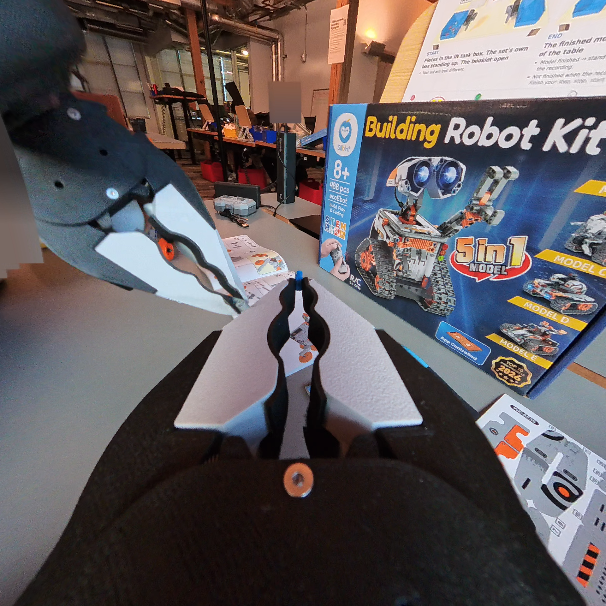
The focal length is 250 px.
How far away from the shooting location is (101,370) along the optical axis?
24.6cm

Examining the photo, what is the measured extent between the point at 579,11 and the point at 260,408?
43.9 cm

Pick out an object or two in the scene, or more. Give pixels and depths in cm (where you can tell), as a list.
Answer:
- blue kit box (475,229): 22.5 cm
- small blue pin (298,275)
- sticker sheet (557,491): 17.6 cm
- open instruction booklet (259,262): 41.3 cm

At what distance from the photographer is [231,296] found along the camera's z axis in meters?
0.202

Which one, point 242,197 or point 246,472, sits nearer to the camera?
point 246,472

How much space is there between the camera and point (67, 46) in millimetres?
80

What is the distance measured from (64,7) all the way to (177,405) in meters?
0.126

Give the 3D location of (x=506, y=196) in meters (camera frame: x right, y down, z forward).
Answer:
(0.161, -0.084, 0.201)

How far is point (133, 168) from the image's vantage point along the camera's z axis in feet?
0.509

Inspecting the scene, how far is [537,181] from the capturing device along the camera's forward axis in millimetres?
184

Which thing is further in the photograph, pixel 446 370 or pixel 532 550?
pixel 446 370

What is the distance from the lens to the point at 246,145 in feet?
10.249

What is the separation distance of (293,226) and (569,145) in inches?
20.45

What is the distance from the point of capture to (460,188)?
22.5 cm

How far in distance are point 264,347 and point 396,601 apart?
6.4 centimetres

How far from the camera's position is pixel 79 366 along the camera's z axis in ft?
0.817

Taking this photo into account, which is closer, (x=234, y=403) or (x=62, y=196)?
(x=234, y=403)

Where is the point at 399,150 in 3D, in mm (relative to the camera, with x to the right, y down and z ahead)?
(99, -156, 260)
